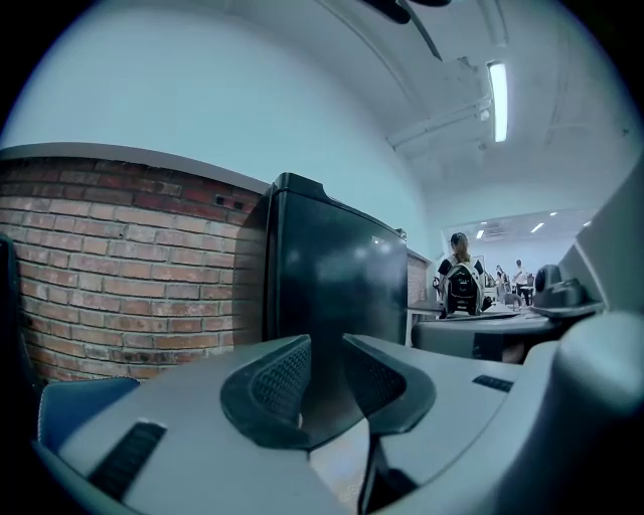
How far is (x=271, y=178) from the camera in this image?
1.725 feet

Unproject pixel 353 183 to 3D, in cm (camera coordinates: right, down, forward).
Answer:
(19.0, -49.4, 91.5)

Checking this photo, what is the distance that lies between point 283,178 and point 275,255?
110mm

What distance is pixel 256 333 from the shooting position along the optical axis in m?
0.205

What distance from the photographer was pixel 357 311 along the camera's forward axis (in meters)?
0.256

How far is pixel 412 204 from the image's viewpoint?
1844mm

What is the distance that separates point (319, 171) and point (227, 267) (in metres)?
0.618

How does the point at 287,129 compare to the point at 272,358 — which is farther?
the point at 287,129

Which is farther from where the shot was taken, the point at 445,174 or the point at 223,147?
the point at 445,174

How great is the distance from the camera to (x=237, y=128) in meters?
0.428

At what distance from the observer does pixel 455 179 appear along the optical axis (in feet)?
7.075

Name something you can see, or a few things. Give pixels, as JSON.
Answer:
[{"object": "backpack", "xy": [462, 285]}]

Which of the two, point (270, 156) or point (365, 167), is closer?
point (270, 156)

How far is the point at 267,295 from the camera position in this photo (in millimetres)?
192

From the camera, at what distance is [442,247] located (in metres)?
2.446

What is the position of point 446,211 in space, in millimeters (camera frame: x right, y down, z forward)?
(2313, -914, 2368)

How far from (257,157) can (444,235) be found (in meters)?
3.516

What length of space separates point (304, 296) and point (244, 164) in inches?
20.96
